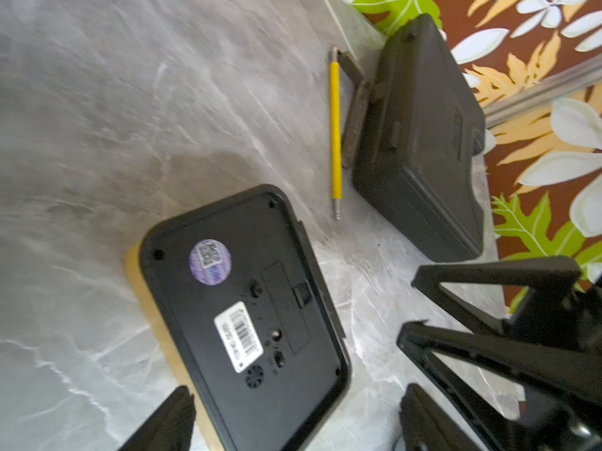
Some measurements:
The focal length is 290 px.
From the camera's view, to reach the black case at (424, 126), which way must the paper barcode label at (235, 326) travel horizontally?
Right.

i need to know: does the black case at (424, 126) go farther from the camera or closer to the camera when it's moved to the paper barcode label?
Closer.

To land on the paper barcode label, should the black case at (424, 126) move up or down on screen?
Down.

